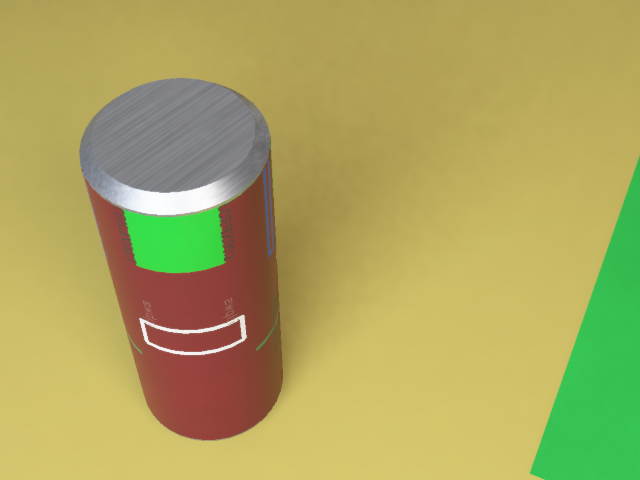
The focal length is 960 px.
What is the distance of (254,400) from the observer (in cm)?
33.8

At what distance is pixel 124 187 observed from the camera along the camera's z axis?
25.1 cm

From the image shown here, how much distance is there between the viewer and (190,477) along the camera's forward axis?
34.3cm

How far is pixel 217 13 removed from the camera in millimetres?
511

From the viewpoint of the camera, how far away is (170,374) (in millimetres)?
315

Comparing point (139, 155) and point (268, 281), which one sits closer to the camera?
point (139, 155)

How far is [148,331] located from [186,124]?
0.07 m

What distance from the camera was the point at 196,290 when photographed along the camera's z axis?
0.908 ft

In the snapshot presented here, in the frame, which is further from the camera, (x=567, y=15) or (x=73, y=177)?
(x=567, y=15)

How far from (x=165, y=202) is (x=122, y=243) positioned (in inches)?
0.96

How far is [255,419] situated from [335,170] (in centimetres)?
13.6

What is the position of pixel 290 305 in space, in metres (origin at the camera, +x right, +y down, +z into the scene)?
(-0.012, 0.027, 0.391)

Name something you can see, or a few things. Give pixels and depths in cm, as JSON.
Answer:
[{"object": "can", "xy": [191, 250], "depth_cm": 26.2}]

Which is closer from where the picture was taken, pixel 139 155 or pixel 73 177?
pixel 139 155

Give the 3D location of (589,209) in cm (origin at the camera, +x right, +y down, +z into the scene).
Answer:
(11.9, -1.4, 42.4)

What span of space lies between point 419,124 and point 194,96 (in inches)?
8.01

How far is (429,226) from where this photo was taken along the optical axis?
1.370 feet

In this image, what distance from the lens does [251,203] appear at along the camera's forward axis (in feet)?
0.86
